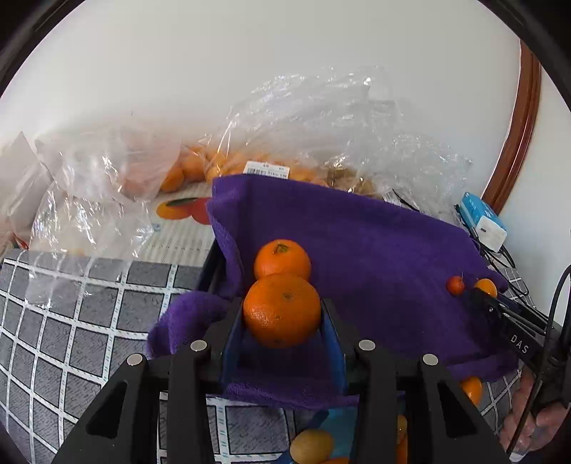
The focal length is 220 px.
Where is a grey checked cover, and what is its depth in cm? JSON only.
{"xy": [114, 313], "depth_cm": 12.4}
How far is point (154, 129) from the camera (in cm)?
28.3
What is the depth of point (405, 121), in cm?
30.7
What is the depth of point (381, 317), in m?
0.163
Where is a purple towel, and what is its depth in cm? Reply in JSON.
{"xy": [383, 260], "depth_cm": 21.7}
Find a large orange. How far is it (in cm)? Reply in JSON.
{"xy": [282, 306], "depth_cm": 9.8}
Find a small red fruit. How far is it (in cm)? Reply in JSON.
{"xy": [455, 286], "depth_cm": 18.7}
